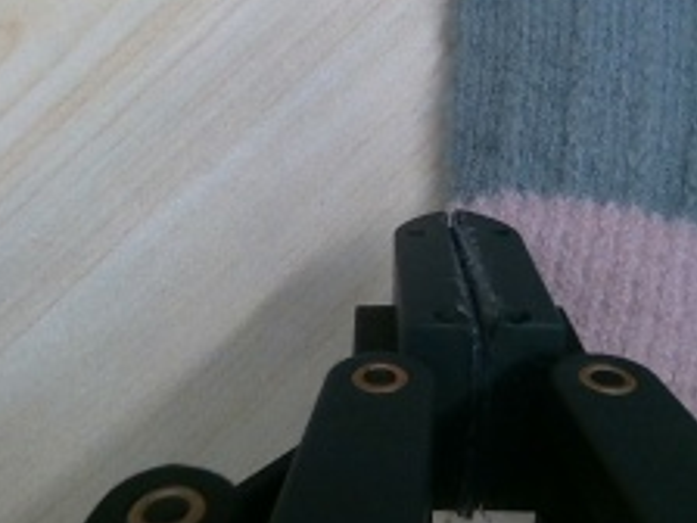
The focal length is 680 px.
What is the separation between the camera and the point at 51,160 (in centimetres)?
12.9

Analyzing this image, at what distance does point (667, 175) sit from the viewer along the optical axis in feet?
0.426

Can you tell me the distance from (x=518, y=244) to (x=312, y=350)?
0.045m

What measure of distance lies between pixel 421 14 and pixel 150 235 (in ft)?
0.231

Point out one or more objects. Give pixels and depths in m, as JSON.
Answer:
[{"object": "grey knitted fingerless glove", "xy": [682, 54], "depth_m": 0.136}]

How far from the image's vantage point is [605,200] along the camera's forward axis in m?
0.128

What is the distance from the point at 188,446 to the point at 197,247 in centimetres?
3.5

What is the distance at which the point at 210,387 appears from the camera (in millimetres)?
120

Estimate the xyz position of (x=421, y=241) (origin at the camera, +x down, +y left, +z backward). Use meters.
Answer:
(-0.003, -0.011, -0.097)

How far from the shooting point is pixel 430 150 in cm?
13.1

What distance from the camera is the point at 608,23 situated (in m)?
0.137

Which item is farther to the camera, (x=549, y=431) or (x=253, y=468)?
(x=253, y=468)

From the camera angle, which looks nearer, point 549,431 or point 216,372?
point 549,431

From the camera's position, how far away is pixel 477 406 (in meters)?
0.079

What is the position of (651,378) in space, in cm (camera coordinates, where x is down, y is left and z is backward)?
(1.3, -3.3, -7.1)

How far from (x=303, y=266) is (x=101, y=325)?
37 mm

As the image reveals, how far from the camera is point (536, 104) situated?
5.23 inches
